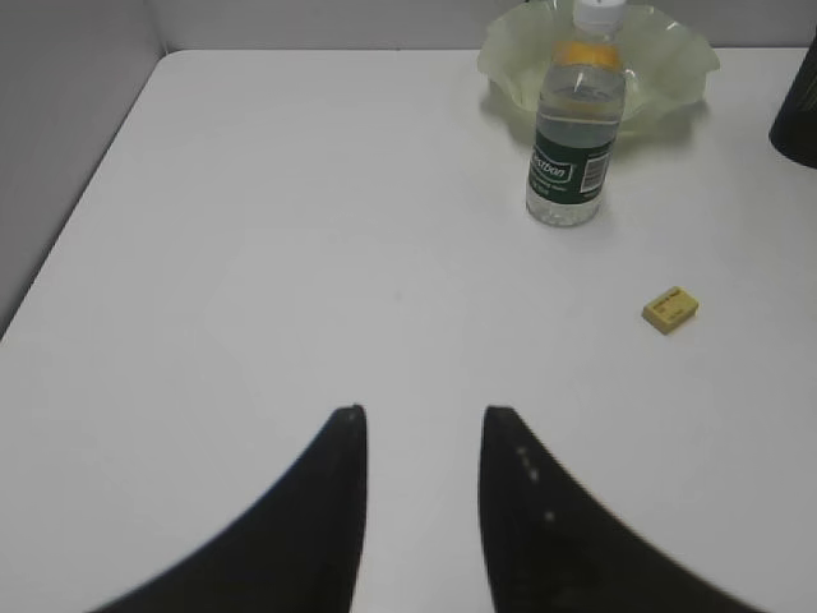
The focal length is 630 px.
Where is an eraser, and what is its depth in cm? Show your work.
Location: (670, 310)
Endpoints: (651, 324), (691, 294)
Apparent size = sqrt((691 - 651)^2 + (324 - 294)^2) = 50 px
Real size: about 3.6 cm
Depth = focal length * real size / apparent size = 630 * 3.6 / 50 = 45.4 cm
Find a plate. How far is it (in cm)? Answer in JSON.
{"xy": [670, 63], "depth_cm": 60.7}
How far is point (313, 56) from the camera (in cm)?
68.4
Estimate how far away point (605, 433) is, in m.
0.379
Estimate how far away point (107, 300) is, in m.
0.456
